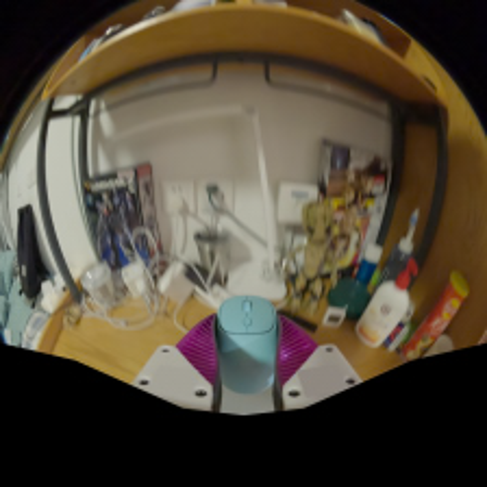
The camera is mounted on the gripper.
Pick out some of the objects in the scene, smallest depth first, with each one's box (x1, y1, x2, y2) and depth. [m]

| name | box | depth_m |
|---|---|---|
| white pump bottle | [357, 259, 417, 348] | 0.247 |
| white cable | [80, 226, 161, 330] | 0.346 |
| clear plastic cup | [80, 261, 115, 309] | 0.349 |
| comic book | [317, 141, 391, 265] | 0.357 |
| comic book | [85, 170, 148, 270] | 0.370 |
| white power adapter | [157, 261, 196, 304] | 0.379 |
| comic book | [137, 163, 163, 259] | 0.381 |
| gold action figure | [285, 172, 367, 315] | 0.402 |
| blue bottle | [357, 244, 383, 285] | 0.405 |
| white power adapter | [122, 261, 150, 298] | 0.409 |
| white cable | [209, 191, 267, 248] | 0.463 |

